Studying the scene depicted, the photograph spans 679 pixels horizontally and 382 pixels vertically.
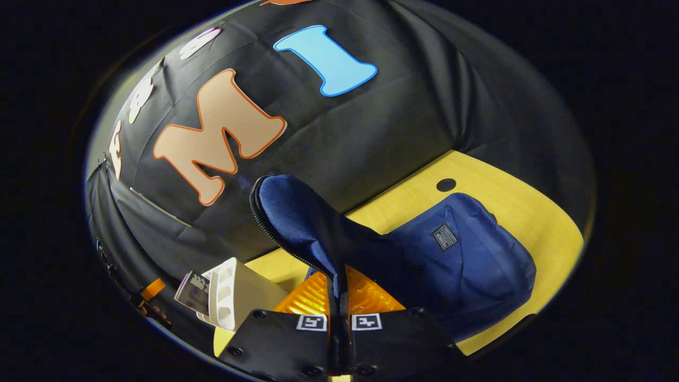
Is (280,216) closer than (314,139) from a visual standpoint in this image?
Yes

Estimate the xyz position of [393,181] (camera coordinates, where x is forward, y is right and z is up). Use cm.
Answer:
(49.8, 16.6, 4.8)

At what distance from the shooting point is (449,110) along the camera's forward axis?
1.238ft

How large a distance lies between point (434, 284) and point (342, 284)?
7.58 inches

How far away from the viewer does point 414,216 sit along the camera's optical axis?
365mm

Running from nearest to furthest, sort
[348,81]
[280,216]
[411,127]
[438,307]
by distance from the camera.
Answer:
[280,216], [438,307], [348,81], [411,127]

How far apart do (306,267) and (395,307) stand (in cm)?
46.0

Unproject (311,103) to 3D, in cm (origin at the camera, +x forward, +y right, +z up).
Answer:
(34.5, -6.6, 24.8)

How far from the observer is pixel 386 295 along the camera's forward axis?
90 mm

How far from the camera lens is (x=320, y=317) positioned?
0.210 ft

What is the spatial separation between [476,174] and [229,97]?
2.163 feet

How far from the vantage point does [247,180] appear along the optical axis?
1.340 ft

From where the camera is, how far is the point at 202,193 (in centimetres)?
39.1

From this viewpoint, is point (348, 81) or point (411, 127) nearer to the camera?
point (348, 81)

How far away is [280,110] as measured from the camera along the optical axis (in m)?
0.339

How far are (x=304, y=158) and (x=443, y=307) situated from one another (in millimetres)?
453

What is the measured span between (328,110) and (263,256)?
0.644 metres

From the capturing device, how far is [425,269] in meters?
0.228

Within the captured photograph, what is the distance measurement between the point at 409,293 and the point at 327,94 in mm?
483

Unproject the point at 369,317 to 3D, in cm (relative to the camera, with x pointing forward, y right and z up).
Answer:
(6.4, 1.5, -6.9)

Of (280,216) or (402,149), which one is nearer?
(280,216)

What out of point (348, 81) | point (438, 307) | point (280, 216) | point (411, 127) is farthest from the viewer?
point (411, 127)

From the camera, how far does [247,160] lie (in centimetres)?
38.0
